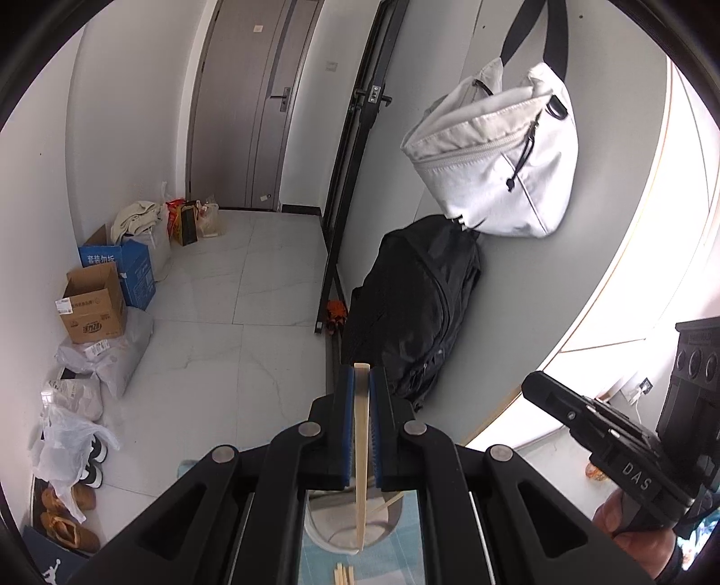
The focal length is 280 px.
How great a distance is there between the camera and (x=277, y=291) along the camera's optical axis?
1.403 meters

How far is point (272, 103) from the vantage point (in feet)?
5.415

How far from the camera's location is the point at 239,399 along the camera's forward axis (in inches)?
34.87

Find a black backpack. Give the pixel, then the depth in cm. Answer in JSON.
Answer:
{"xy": [414, 297], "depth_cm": 45.1}

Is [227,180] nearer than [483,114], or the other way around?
[483,114]

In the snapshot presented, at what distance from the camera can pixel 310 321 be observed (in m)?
1.285

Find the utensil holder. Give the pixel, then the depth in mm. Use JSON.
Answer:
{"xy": [342, 531], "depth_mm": 241}

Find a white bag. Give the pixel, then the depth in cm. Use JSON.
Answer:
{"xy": [495, 153], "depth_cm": 22.9}

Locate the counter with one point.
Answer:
(315, 560)

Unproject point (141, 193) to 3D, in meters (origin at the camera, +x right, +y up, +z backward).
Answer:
(-1.374, 0.717, -1.236)

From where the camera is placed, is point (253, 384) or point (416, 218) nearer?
point (416, 218)

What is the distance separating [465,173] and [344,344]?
550mm

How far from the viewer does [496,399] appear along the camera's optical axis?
0.420 m

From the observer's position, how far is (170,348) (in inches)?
37.16

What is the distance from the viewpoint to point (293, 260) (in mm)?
1676

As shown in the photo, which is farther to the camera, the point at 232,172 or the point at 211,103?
the point at 232,172

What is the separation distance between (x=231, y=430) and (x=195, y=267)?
1027mm

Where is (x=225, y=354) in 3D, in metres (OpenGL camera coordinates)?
(-0.539, -0.190, -1.012)

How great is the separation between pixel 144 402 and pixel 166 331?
36.3 cm

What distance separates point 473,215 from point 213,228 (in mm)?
1834

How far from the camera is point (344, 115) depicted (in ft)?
5.949
